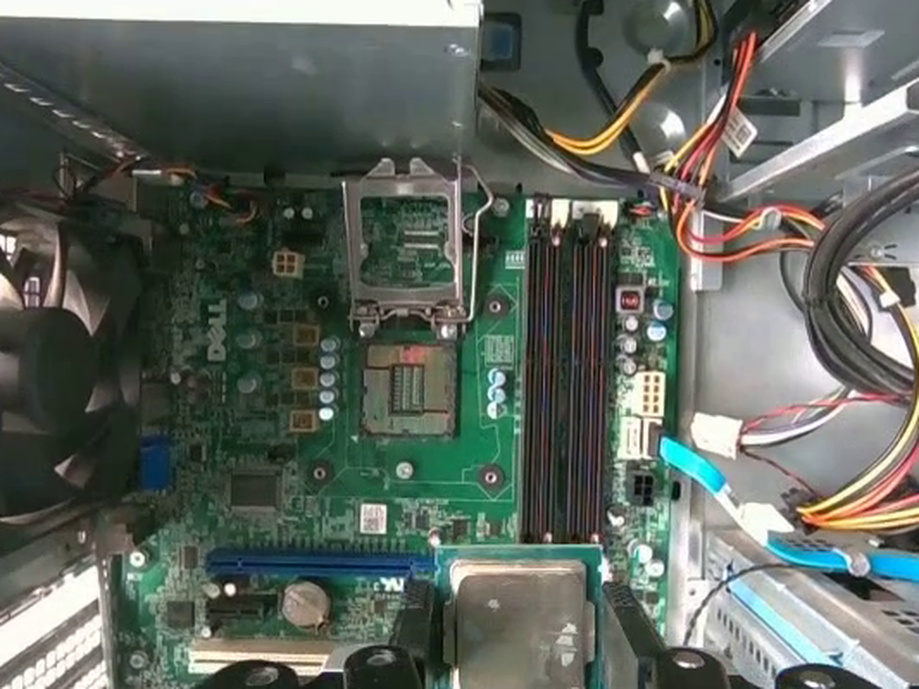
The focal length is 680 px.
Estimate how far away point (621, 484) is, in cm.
29.9
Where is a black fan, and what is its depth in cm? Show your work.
Position in the image: (40, 384)
Edges: (36, 536), (42, 200)
Size in the image = √((42 - 36)² + (536 - 200)²) = 336 px
Actual size ≈ 9.4 cm
Distance from the camera = focal length × actual size / size in the image = 680 × 9.4 / 336 = 19.0 cm
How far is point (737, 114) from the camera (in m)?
0.265
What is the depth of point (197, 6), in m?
0.155
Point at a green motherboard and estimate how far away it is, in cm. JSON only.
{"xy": [319, 440], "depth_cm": 29.7}
